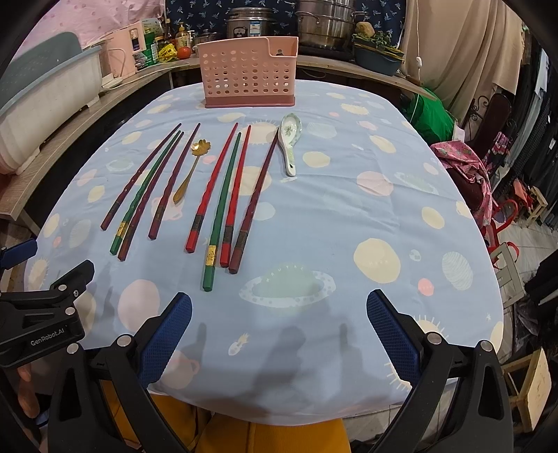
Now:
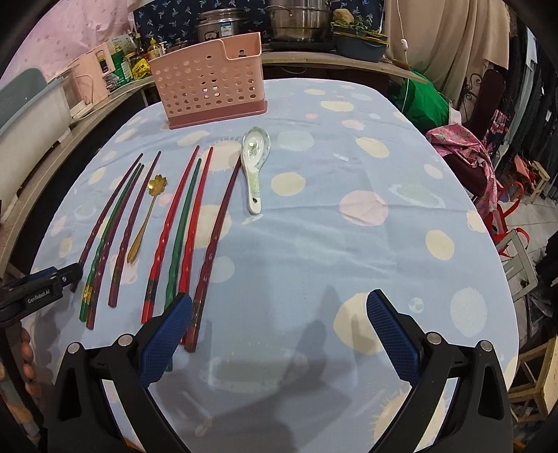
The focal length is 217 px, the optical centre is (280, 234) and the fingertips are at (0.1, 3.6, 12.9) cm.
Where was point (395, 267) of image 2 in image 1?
[398, 226]
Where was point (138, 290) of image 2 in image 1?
[183, 226]
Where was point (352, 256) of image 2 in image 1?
[366, 213]
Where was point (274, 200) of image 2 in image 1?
[305, 169]
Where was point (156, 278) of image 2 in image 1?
[203, 213]
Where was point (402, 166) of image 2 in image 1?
[405, 161]
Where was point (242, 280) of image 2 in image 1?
[281, 220]
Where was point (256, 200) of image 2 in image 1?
[292, 166]
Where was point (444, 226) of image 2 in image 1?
[437, 206]
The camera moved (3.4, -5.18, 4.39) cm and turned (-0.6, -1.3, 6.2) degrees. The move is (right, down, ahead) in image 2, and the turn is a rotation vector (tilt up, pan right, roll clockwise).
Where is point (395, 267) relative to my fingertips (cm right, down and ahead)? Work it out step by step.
In image 1: (398, 226)
Lens distortion: too large to triangulate
Estimated depth ≈ 16.0 cm
Right of the camera ≈ 9.5 cm
Down from the camera ≈ 2.8 cm
Offset = (right, down, depth) - fingertips = (9.5, 2.8, 16.0) - (0.1, 3.6, 12.9) = (9.4, -0.8, 3.1) cm
Is that point where the fingertips would close? no
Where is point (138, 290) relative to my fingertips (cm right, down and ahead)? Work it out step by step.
In image 1: (183, 226)
Lens distortion: too large to triangulate
Estimated depth ≈ 15.9 cm
Right of the camera ≈ -12.7 cm
Down from the camera ≈ 5.1 cm
Offset = (right, down, depth) - fingertips = (-12.7, 5.1, 15.9) - (0.1, 3.6, 12.9) = (-12.8, 1.5, 3.0) cm
Is that point where the fingertips would close? no
